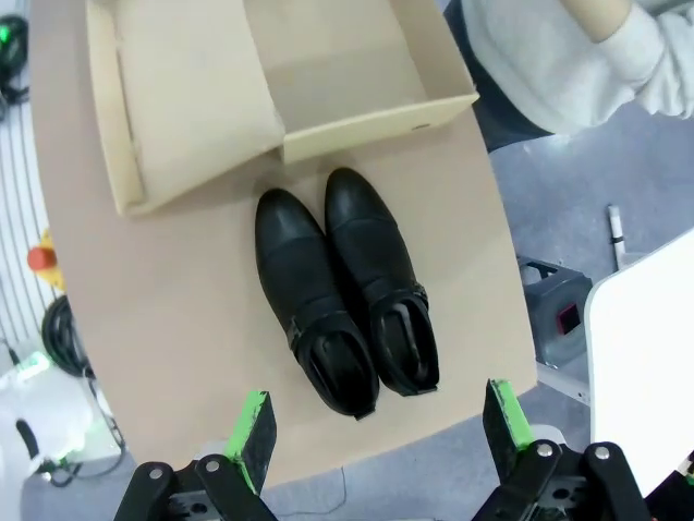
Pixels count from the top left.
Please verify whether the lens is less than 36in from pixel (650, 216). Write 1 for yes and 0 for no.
0
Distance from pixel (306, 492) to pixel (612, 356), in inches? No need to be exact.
Looks like 51in.
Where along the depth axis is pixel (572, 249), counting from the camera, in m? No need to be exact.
I'd estimate 1.52m.
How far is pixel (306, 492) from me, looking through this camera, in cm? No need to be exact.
I'd say 140cm.
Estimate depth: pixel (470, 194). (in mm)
I'd say 502mm.
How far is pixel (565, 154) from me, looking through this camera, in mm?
I'd estimate 1499mm.
